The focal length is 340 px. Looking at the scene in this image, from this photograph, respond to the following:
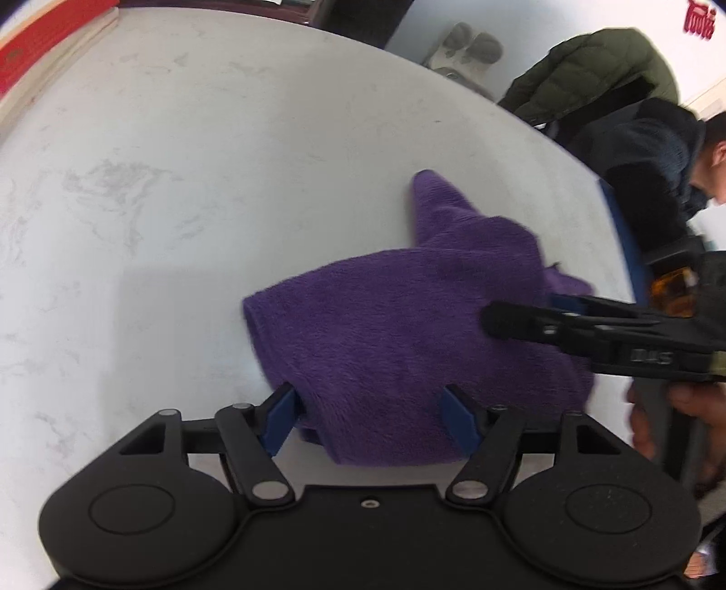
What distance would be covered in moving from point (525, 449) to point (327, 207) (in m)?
0.179

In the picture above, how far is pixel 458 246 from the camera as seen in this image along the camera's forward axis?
20.0 cm

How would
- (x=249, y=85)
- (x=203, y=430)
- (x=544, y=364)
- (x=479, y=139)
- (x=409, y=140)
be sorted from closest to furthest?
(x=203, y=430)
(x=544, y=364)
(x=249, y=85)
(x=409, y=140)
(x=479, y=139)

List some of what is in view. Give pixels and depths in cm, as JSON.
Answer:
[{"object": "crumpled purple towel", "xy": [399, 326], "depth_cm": 16.9}, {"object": "pale marbled desk", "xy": [182, 182], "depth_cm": 17.3}]

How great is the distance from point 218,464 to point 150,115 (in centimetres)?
23.5

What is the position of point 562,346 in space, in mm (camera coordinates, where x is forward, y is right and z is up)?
(138, 88, -16)

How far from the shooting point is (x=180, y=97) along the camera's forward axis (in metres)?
0.187

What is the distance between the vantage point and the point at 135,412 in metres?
0.131

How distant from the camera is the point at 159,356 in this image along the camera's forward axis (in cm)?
14.4

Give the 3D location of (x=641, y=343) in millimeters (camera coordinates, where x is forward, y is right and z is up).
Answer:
(111, 117, -13)

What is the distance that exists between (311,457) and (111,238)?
0.542 feet

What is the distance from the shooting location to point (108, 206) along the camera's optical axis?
0.487 feet

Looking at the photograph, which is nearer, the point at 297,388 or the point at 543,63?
the point at 297,388

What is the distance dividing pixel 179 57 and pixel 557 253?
412mm

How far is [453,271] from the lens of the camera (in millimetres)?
183

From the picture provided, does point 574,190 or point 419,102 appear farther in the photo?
point 574,190

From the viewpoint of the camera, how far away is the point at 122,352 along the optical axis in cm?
13.5

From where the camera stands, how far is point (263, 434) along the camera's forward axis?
9.4cm
